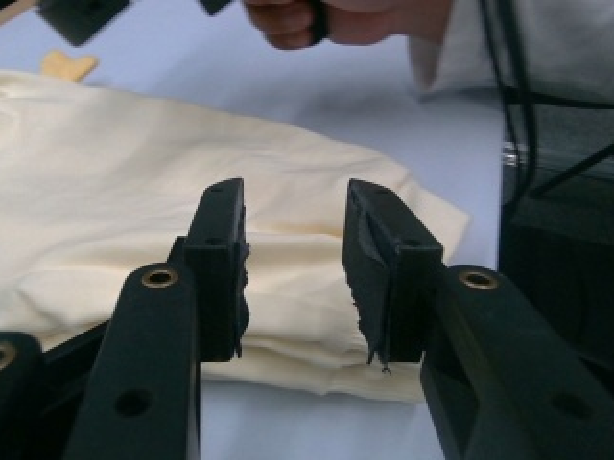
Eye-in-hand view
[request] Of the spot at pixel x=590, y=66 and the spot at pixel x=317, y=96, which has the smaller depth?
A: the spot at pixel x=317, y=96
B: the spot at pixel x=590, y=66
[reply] B
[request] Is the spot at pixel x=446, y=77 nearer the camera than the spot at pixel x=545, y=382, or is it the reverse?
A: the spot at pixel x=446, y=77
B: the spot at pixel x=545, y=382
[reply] B
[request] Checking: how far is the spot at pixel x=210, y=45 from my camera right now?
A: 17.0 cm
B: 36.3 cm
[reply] B
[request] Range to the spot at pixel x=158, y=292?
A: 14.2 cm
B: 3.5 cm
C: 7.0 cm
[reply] C
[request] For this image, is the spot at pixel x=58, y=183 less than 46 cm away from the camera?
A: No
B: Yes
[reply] B
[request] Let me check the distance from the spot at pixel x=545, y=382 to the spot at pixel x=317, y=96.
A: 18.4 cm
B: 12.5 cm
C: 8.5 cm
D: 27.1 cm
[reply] D
